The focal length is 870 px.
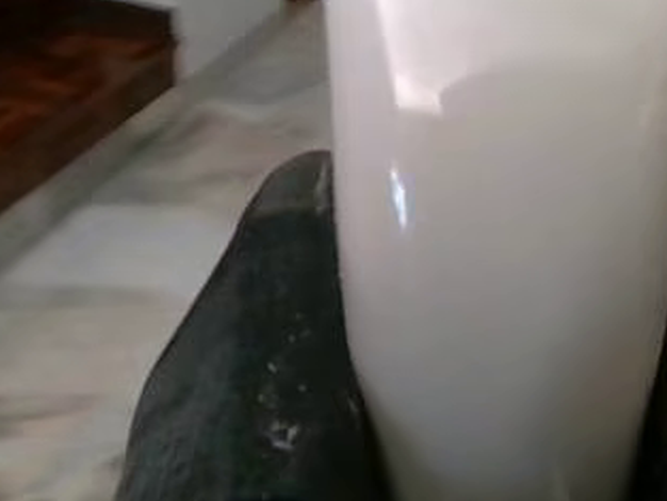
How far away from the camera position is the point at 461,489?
6.0 centimetres

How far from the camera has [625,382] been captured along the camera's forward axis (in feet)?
0.188

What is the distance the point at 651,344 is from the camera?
5.7cm

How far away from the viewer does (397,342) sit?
0.056 metres

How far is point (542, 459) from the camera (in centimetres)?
5.8
